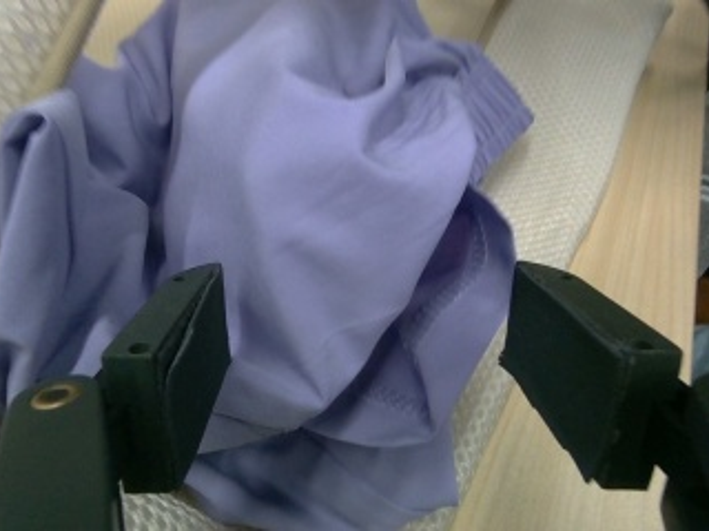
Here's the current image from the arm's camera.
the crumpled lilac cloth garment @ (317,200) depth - 13 centimeters
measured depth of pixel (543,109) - 24 centimeters
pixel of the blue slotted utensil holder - not in this picture
